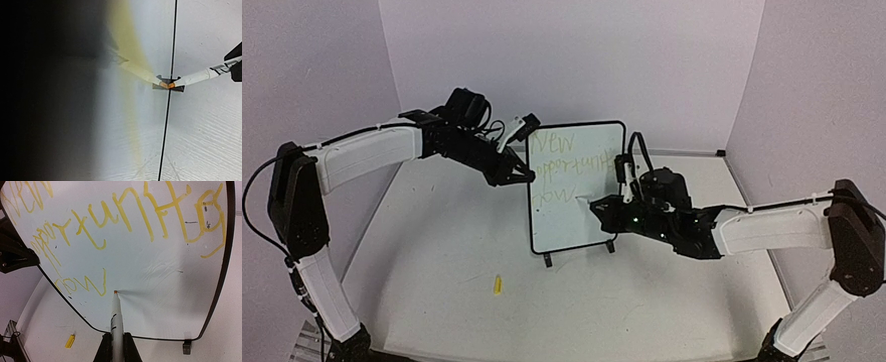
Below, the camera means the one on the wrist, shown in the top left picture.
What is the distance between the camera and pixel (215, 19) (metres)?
0.413 metres from the camera.

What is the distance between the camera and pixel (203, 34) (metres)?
0.393 metres from the camera.

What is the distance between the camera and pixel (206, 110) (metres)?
0.339 metres from the camera.

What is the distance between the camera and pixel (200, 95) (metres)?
0.347 metres from the camera.

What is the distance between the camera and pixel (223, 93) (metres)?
0.353 metres from the camera.

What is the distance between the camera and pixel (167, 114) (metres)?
0.329 metres from the camera.

